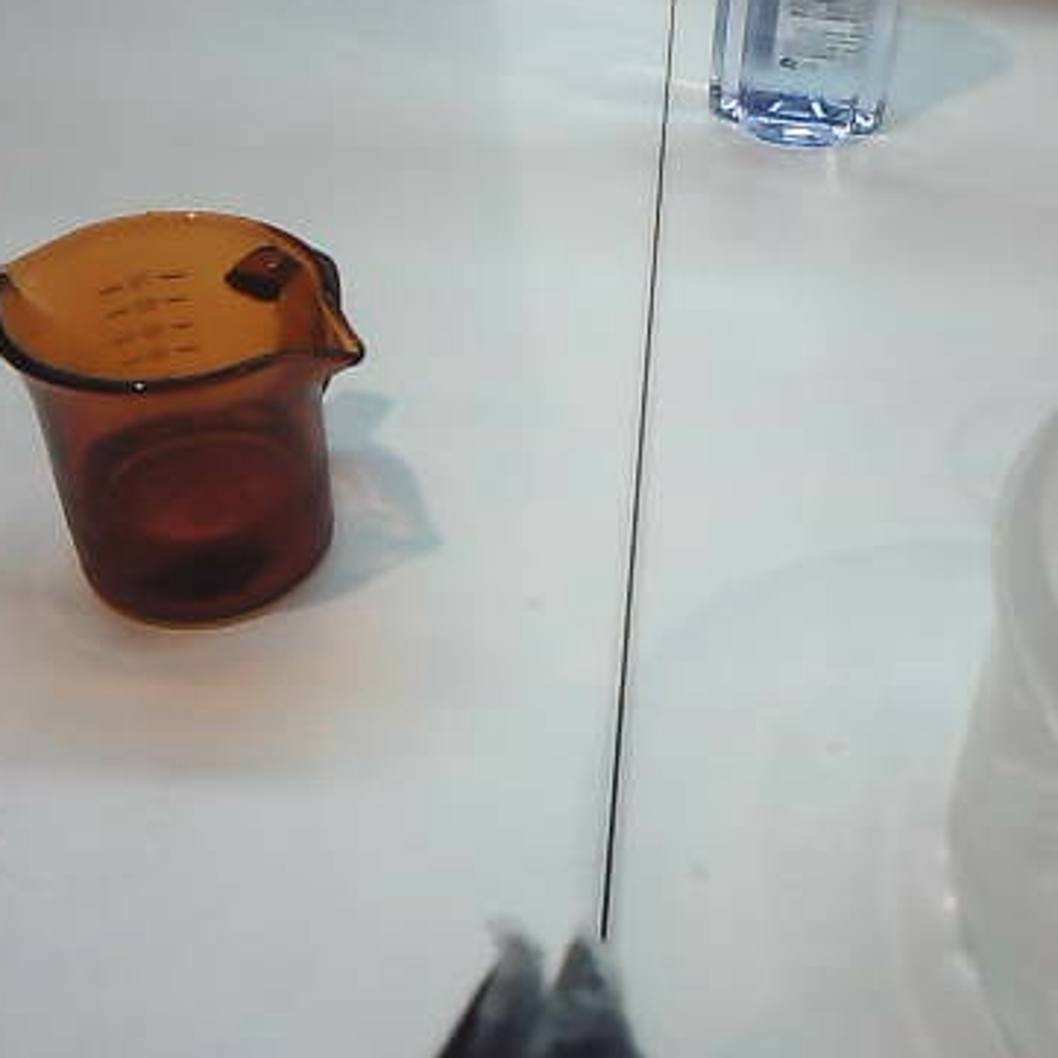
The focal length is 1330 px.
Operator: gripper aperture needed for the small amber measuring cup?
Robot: ~5.7cm.
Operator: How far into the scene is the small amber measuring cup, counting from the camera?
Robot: ~27.3cm.
